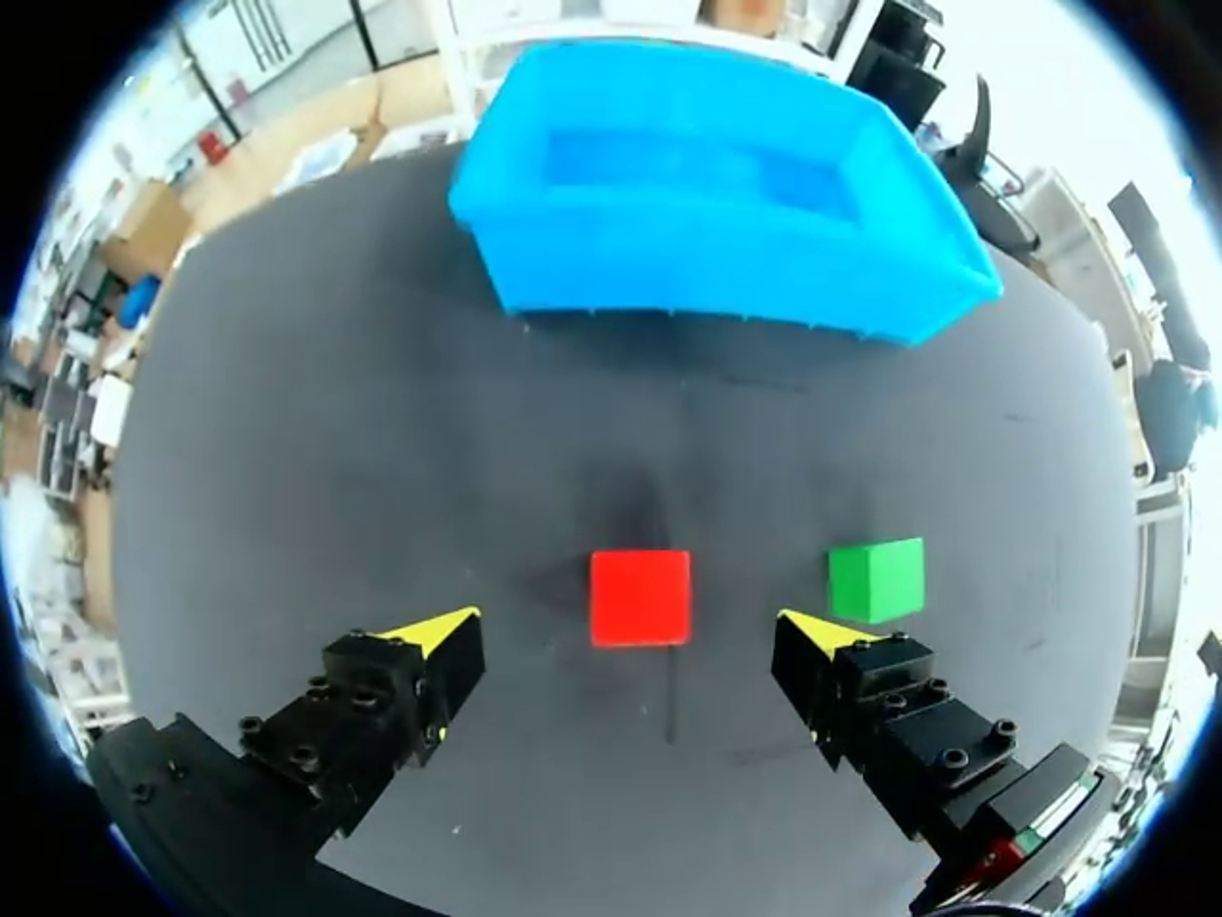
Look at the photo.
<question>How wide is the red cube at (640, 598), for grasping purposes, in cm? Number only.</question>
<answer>3.1</answer>
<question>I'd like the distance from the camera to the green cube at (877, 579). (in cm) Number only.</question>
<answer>12.2</answer>
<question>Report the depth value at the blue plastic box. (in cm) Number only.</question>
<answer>10.5</answer>
